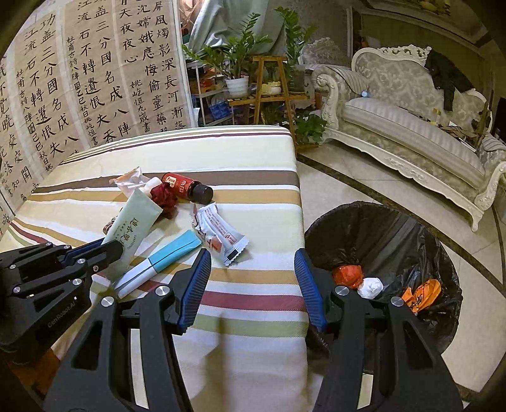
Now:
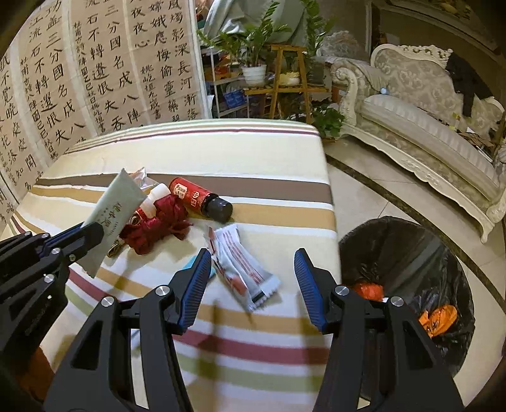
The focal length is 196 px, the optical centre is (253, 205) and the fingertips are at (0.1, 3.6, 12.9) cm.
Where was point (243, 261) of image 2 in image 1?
[220, 227]
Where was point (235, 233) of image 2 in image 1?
[213, 207]
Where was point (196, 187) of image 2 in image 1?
[183, 177]
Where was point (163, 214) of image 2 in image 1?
[156, 198]
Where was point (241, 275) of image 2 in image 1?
[218, 237]
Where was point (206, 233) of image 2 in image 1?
[192, 211]
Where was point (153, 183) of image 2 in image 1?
[148, 179]
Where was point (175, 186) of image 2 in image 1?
[166, 178]
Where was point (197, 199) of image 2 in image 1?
[184, 186]
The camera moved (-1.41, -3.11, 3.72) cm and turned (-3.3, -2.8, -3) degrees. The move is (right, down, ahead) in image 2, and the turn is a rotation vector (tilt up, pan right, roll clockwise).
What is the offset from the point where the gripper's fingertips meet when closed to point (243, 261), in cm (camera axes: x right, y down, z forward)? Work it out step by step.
Same point in image 1: (220, 227)
Lens distortion: small
Corrected for the turn = (220, 227) rotated by (3.3, 2.8, 3) degrees = (229, 214)
Disparity in y = 214 − 261 = -47 px
Pixels from centre = 214 − 205 = 9 px
Depth = (focal length × move down − pixels from centre × move ahead) / disparity = (196 × (-3.11) − 9 × 3.72) / (-47) = (-609.56 − 33.48) / (-47) = -643.04 / (-47) = 13.7 cm
Right of the camera ≈ -0.8 cm
Down from the camera ≈ 4.1 cm
From the fingertips = (right, down, depth) − fingertips = (-0.8, 4.1, 13.7) − (0.1, 3.6, 12.9) = (-0.9, 0.5, 0.8) cm
If I closed now, would that point be between the fingertips? maybe
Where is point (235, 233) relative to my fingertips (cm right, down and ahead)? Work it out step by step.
Same point in image 1: (213, 207)
Lens distortion: small
Corrected for the turn = (213, 207) rotated by (3.3, 2.8, 3) degrees = (223, 194)
Disparity in y = 194 − 233 = -39 px
Pixels from centre = 194 − 205 = -11 px
Depth = (focal length × move down − pixels from centre × move ahead) / disparity = (196 × (-3.11) − (-11) × 3.72) / (-39) = (-609.56 − (-40.92)) / (-39) = -568.64 / (-39) = 14.6 cm
Right of the camera = (x − centre x) × depth / focal length = (235 − 253) × 14.6 / 196 = -1.3 cm
Down from the camera = (y − centre y) × depth / focal length = (233 − 205) × 14.6 / 196 = 2.1 cm
From the fingertips = (right, down, depth) − fingertips = (-1.3, 2.1, 14.6) − (0.1, 3.6, 12.9) = (-1.4, -1.5, 1.7) cm
If I closed now, would that point be between the fingertips? no
